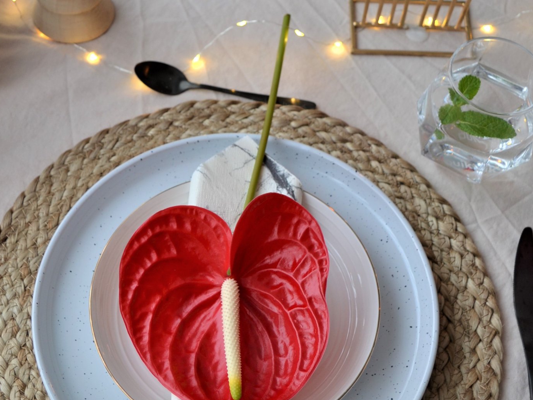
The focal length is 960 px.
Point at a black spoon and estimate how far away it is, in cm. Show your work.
Location: (180, 85)
Opposite edges: (135, 73), (315, 106)
Apparent size = √((315 − 135)² + (106 − 73)²) = 183 px
True size ≈ 15.0 cm
Distance = focal length × true size / apparent size = 960 × 15.0 / 183 = 78.7 cm
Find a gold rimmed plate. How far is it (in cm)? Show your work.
Location: (341, 305)
Opposite edges: (90, 321), (378, 321)
Apparent size = 378 − 90 = 288 px
True size ≈ 19.1 cm
Distance = focal length × true size / apparent size = 960 × 19.1 / 288 = 63.7 cm
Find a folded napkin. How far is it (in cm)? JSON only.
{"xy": [228, 205], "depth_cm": 66.7}
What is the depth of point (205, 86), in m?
0.78
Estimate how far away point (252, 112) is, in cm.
76.0
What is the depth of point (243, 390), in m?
0.58
